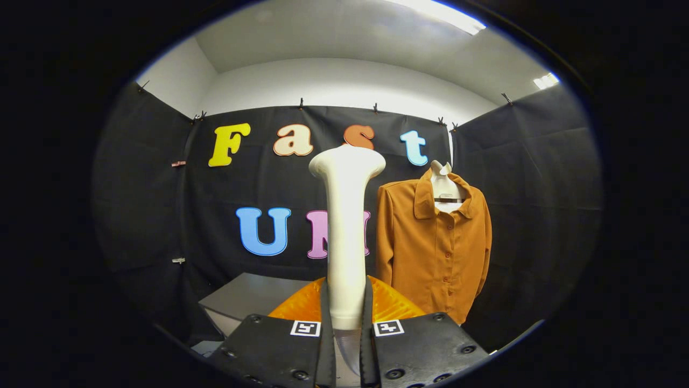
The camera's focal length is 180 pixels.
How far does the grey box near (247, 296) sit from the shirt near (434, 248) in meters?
0.591

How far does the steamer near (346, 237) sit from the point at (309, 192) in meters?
0.847

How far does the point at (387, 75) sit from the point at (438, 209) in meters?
1.467

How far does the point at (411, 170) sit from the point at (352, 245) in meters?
1.066

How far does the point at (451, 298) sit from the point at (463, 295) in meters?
0.057

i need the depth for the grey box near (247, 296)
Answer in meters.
0.398

